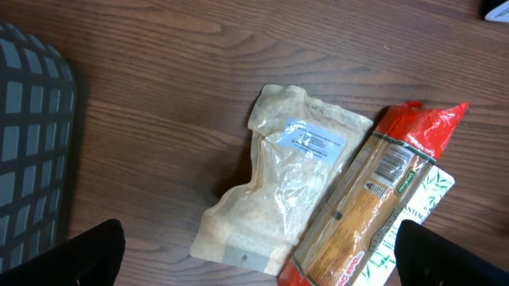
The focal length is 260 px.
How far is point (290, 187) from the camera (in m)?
0.294
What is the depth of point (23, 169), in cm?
21.0
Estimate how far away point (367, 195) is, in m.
0.279
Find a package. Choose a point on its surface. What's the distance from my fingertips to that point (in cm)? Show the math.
Where the fingertips would meet: pixel (252, 235), depth ≈ 9.5 cm
Package: pixel (308, 132), depth ≈ 28.3 cm
Ahead = object depth − fingertip depth = 28.3 − 9.5 = 18.8 cm
Right of the fingertips ≈ 5.9 cm
Down from the fingertips ≈ -4.7 cm
Total distance = √(ahead² + right² + down²) = √(18.8² + 5.9² + (-4.7)²) = 20.3 cm
